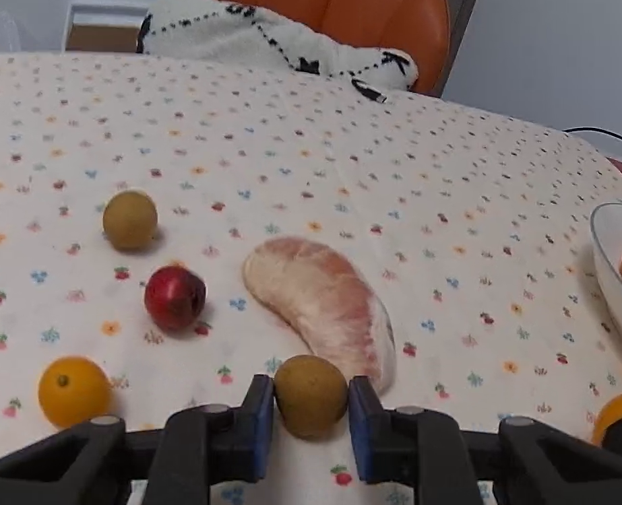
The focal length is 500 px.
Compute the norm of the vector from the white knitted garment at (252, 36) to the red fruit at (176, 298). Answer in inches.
approximately 27 inches
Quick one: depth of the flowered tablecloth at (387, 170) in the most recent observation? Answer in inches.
approximately 14 inches
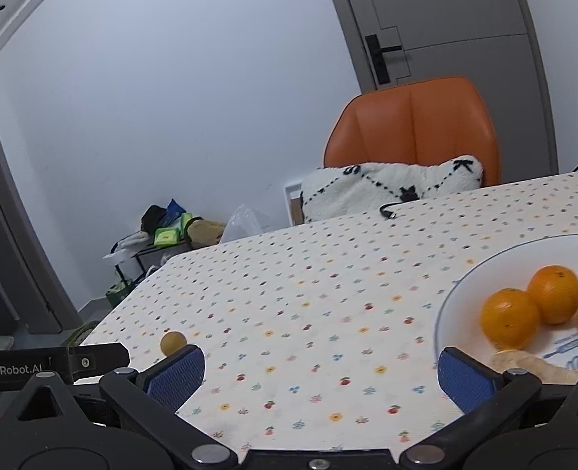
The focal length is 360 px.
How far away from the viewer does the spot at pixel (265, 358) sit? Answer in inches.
approximately 11 inches
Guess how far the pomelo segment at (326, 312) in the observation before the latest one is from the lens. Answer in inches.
approximately 8 inches
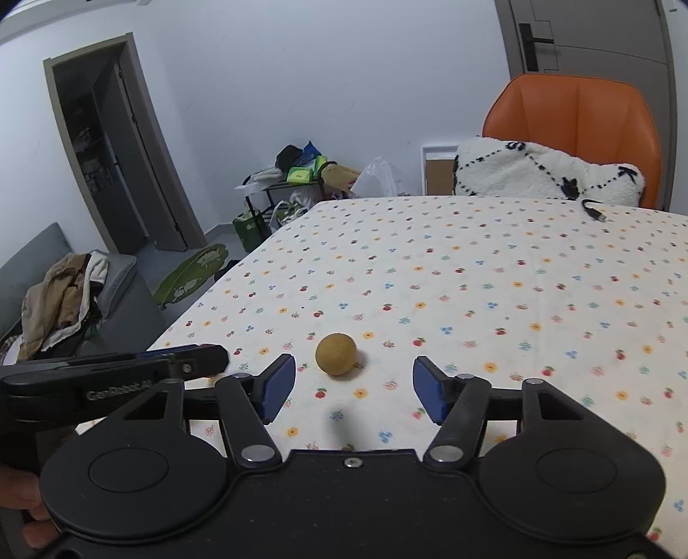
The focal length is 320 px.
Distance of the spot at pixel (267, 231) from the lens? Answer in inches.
approximately 85 inches
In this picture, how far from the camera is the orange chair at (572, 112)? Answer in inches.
approximately 22 inches
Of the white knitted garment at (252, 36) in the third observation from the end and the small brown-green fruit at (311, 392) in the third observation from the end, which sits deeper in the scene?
the white knitted garment
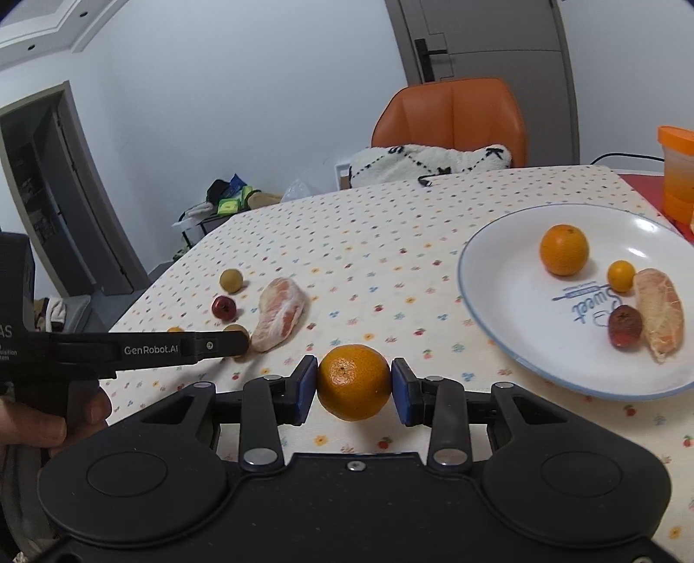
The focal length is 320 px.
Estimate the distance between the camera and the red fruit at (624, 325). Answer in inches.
approximately 5 inches
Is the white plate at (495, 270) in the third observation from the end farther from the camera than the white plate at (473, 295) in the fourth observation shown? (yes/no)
yes
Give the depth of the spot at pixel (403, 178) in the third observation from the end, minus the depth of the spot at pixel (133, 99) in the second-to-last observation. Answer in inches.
-38 inches
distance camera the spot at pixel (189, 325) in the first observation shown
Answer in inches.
approximately 7 inches
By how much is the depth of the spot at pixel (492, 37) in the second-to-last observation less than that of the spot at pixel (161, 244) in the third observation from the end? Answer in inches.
34 inches
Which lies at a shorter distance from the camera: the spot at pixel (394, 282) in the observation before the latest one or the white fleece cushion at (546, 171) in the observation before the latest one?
the spot at pixel (394, 282) in the observation before the latest one
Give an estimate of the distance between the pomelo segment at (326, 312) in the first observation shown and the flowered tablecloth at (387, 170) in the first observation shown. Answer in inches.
approximately 7 inches
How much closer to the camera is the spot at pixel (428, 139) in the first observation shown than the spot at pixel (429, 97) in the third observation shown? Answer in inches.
36 inches
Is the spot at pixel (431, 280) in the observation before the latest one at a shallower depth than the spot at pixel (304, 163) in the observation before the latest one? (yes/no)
yes
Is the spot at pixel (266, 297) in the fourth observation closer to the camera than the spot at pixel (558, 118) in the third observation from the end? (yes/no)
yes
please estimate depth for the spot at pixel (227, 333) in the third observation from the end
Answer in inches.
approximately 14 inches
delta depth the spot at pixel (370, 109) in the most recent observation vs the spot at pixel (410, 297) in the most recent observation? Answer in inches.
approximately 49 inches
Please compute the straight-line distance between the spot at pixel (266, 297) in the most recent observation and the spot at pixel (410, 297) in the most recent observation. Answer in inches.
approximately 5 inches
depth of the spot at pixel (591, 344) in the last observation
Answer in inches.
approximately 6 inches
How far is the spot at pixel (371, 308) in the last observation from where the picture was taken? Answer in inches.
approximately 10 inches
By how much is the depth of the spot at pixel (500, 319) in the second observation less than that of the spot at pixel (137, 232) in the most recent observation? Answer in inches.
83 inches
